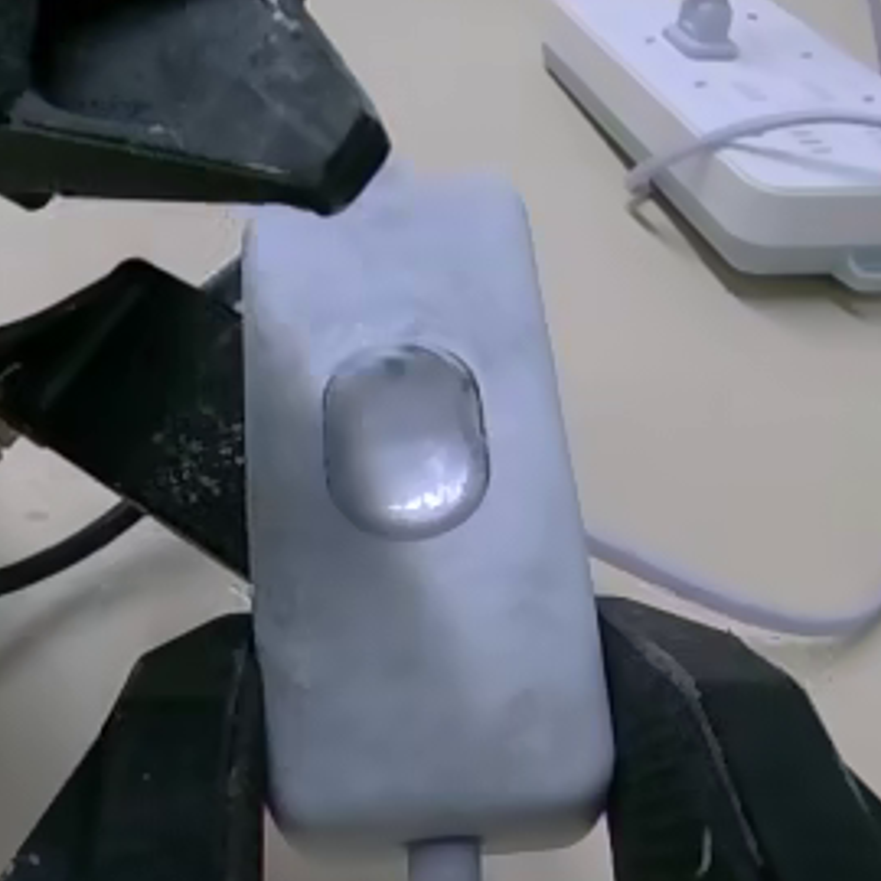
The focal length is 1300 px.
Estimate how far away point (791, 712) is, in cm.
7.6
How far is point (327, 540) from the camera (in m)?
0.094
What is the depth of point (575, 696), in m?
0.088
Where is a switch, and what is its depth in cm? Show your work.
Pixel: (409, 517)
Opposite edges: (392, 345), (416, 537)
Size in the image = √((416 - 392)² + (537 - 345)²) = 193 px
Physical size ≈ 1.5 cm
Depth = focal length × physical size / size in the image = 1300 × 1.5 / 193 = 10.1 cm
